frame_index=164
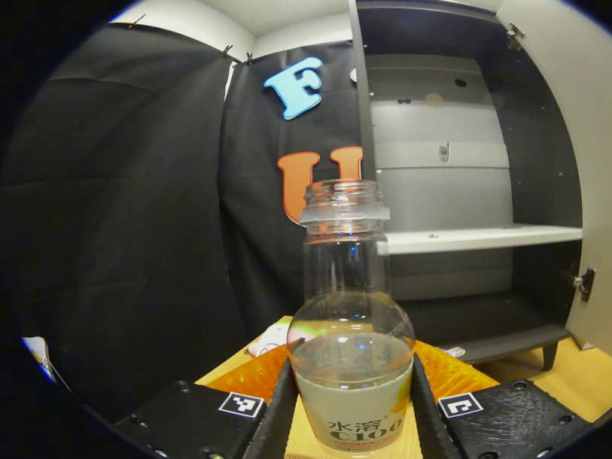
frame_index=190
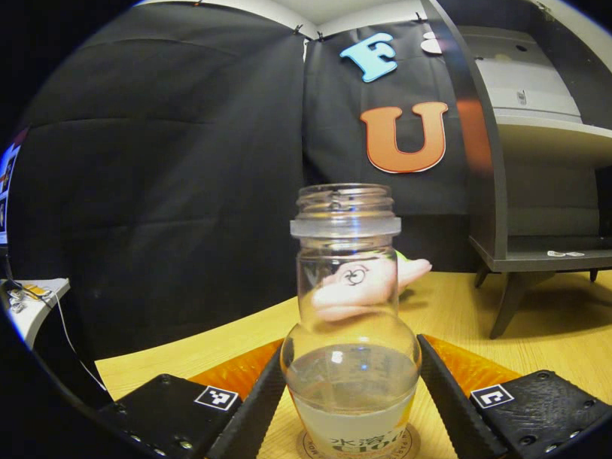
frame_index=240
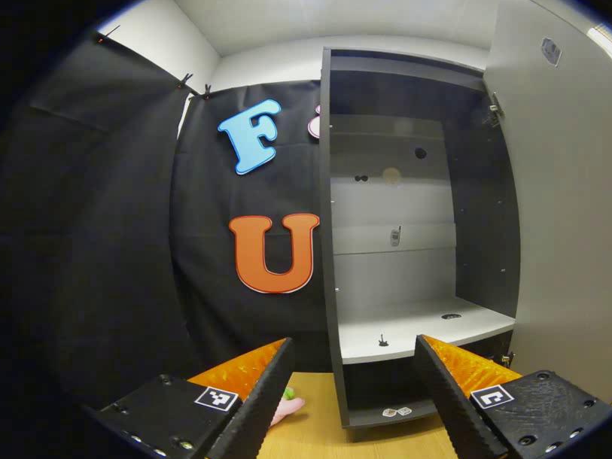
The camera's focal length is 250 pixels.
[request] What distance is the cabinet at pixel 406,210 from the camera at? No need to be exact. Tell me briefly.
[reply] Roughly 56 centimeters.
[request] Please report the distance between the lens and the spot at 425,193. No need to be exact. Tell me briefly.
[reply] Around 56 centimeters.
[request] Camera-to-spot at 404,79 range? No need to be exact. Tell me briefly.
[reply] Looks like 37 centimeters.
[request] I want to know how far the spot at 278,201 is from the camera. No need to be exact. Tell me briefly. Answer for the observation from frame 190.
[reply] Close to 80 centimeters.
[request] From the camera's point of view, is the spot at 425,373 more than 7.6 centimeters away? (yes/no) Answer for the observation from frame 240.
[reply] Yes.
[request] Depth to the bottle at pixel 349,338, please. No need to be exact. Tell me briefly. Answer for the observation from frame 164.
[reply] It's about 9 centimeters away.
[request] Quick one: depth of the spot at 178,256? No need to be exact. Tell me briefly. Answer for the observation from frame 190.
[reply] It's about 67 centimeters away.
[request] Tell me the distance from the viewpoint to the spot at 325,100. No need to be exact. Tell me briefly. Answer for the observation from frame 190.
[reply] It's roughly 82 centimeters from the lens.
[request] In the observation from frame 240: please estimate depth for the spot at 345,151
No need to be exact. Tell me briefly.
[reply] Looks like 59 centimeters.
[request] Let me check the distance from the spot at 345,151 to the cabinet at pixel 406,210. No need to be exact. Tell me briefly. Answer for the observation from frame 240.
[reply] It's about 24 centimeters.
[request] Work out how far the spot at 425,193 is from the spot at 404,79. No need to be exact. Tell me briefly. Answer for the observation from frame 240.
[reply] That's roughly 33 centimeters.
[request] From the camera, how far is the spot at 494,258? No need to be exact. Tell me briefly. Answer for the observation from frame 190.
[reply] 21 centimeters, roughly.
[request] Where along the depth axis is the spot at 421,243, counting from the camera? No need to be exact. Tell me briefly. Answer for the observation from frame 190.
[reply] Around 65 centimeters.
